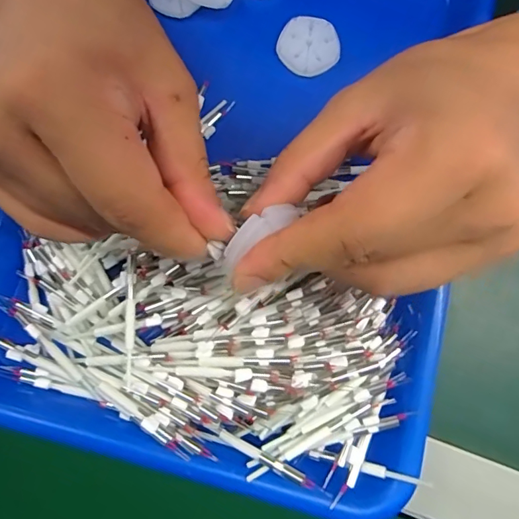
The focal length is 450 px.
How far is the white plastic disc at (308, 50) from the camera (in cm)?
28.3
